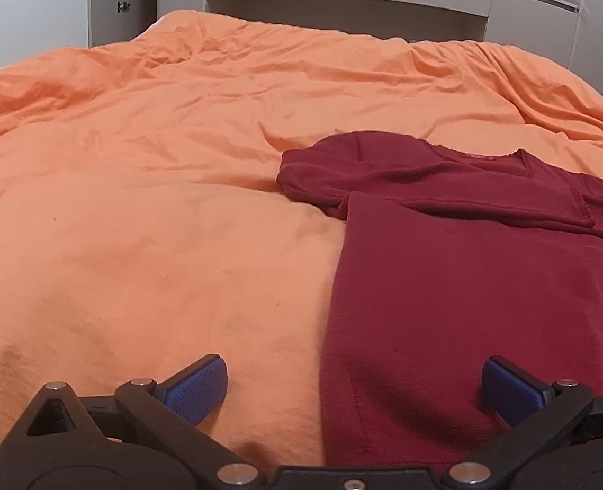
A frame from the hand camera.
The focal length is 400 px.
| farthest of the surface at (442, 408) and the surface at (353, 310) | The surface at (353, 310) |
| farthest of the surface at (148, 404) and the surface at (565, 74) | The surface at (565, 74) |
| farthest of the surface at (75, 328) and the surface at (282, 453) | The surface at (75, 328) |
